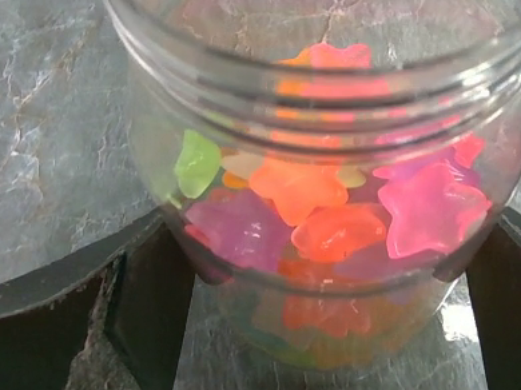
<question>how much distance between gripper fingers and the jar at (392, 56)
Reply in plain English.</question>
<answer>The gap between the jaw tips and the jar at (392, 56) is about 8.8 centimetres.</answer>
